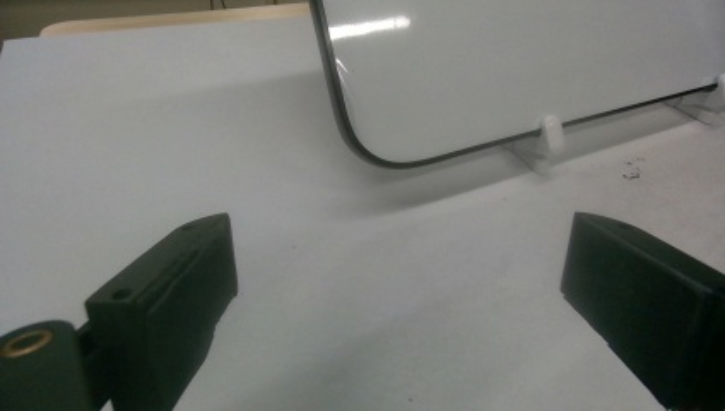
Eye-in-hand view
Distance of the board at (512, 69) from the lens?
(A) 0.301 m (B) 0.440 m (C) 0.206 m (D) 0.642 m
C
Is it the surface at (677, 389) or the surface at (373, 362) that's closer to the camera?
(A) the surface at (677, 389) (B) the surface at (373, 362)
A
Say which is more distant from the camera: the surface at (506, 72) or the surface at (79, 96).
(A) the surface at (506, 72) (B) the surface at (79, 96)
B
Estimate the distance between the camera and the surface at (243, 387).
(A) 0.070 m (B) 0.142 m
B
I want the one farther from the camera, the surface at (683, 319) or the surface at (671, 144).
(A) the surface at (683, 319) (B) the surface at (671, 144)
B
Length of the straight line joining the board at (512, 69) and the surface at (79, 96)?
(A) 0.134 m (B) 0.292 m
B
